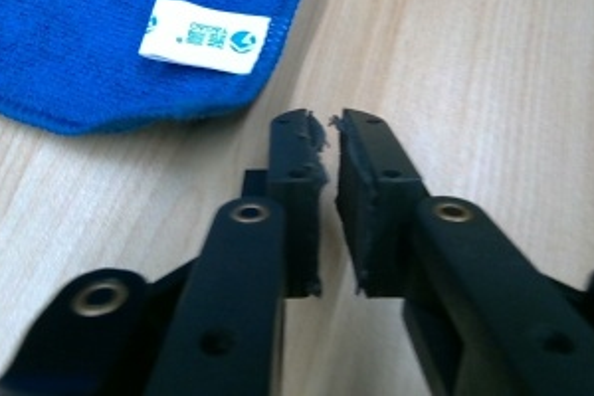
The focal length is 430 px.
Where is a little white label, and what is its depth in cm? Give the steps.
Pixel: (200, 36)
Endpoints: (148, 26), (260, 48)
Apparent size = √((260 - 148)² + (48 - 26)²) = 114 px
Real size ≈ 3.6 cm
Depth = focal length × real size / apparent size = 430 × 3.6 / 114 = 13.6 cm
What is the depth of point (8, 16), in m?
0.14
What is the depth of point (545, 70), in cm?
13.7
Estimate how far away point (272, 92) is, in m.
0.13
